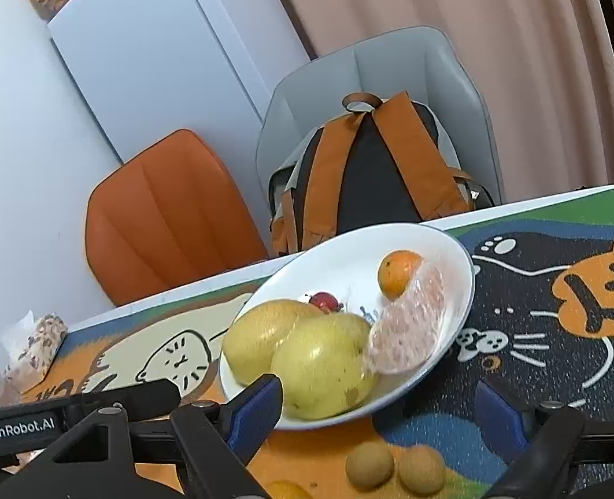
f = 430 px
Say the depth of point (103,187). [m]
It's 1.151 m away.
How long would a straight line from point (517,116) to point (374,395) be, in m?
Roughly 1.344 m in a straight line.
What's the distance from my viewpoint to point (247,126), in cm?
About 109.3 cm from the camera.
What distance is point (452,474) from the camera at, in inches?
8.1 in or so.
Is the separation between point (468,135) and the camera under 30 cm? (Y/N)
N
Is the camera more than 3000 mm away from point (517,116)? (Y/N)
N
